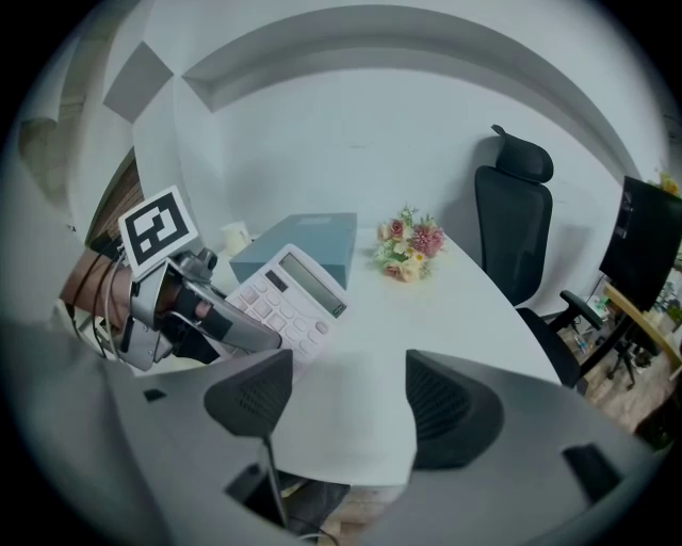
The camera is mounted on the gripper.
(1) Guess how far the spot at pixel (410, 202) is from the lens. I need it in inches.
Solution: 22 in.
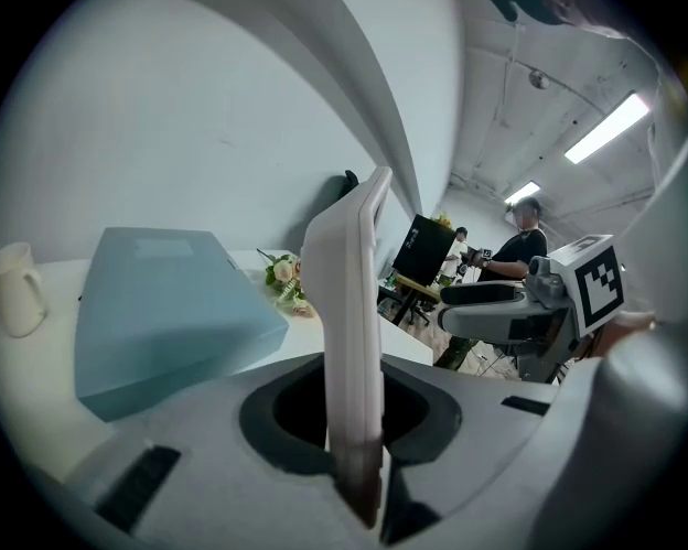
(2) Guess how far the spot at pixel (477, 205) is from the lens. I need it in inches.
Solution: 147 in.
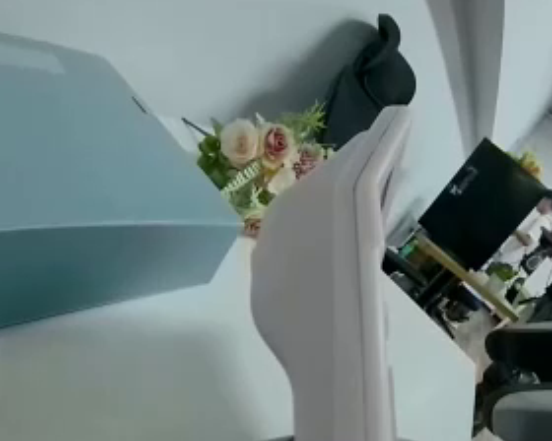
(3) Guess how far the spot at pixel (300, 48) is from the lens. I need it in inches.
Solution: 25 in.
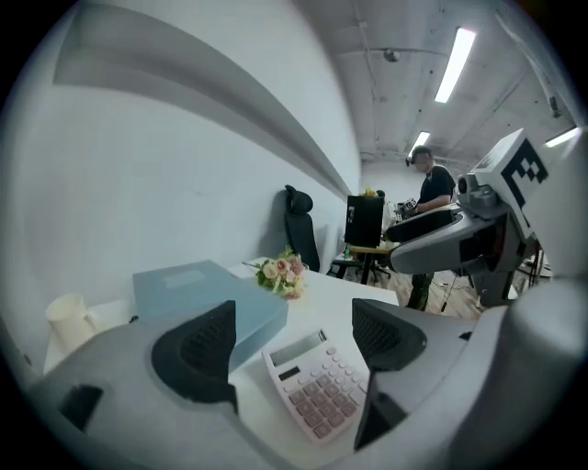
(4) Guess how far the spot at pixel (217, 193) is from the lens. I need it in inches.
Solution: 19 in.
